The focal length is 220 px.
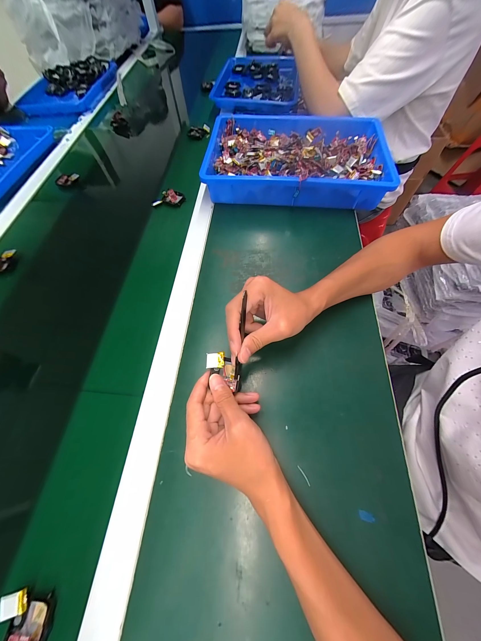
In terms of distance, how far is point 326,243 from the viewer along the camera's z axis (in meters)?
0.41

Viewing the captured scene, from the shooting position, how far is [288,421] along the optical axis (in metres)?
0.28

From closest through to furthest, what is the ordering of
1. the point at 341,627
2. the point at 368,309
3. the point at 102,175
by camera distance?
the point at 341,627 → the point at 368,309 → the point at 102,175

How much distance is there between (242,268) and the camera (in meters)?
0.39

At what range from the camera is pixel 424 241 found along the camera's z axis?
12.58 inches

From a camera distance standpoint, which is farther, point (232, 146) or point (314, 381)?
point (232, 146)

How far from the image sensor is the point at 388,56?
17.57 inches

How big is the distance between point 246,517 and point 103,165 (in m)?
2.37

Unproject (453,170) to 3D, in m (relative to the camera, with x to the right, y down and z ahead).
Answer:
(1.243, -0.873, 1.256)

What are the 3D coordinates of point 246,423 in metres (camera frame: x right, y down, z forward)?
(0.006, 0.102, 0.214)

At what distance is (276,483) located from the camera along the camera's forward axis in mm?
206

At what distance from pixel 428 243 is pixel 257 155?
13.86 inches

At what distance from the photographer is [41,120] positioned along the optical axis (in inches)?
27.15

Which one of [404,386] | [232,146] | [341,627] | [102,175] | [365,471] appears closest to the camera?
[341,627]

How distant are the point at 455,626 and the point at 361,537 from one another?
1023 millimetres

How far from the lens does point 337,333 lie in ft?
1.10

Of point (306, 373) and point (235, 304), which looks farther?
point (306, 373)

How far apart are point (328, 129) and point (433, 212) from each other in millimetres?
342

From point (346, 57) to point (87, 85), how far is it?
34.63 inches

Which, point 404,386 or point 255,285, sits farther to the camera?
point 404,386

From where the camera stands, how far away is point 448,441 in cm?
28.4

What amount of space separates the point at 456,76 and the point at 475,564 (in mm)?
928

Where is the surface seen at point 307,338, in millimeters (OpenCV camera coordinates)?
(102, 28, 327)
